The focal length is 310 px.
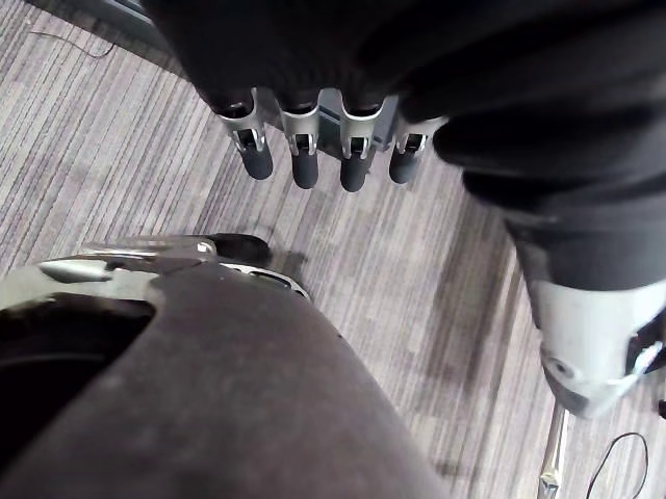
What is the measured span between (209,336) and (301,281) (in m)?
0.52

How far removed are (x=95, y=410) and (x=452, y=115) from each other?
103mm

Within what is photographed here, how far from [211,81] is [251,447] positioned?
8.9 centimetres

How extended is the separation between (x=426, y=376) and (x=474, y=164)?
0.71 metres

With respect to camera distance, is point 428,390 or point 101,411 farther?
point 428,390

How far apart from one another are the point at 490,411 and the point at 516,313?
24.2 cm

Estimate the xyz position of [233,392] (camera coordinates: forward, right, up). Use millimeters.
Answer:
(84, -29, -35)

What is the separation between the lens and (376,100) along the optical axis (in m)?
0.10

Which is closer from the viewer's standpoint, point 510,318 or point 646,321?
point 646,321

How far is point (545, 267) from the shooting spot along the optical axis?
3.30 inches

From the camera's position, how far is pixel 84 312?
4.34 inches

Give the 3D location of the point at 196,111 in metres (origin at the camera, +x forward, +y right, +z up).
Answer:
(0.575, -0.264, 0.264)

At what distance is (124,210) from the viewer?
0.54 m

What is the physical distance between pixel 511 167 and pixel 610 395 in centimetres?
9.5

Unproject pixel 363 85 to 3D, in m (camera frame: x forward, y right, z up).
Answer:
(0.076, 0.005, 0.041)

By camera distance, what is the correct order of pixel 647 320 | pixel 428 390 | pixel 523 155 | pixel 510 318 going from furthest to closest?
pixel 510 318 → pixel 428 390 → pixel 647 320 → pixel 523 155

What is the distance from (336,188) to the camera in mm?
656

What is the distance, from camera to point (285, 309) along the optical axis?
139mm

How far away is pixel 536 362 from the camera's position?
2.636 ft

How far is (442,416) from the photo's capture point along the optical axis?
71.3cm

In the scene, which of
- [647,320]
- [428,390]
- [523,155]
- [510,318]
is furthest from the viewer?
[510,318]

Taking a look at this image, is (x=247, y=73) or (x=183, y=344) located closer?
(x=247, y=73)

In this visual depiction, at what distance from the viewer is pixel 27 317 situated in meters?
0.10
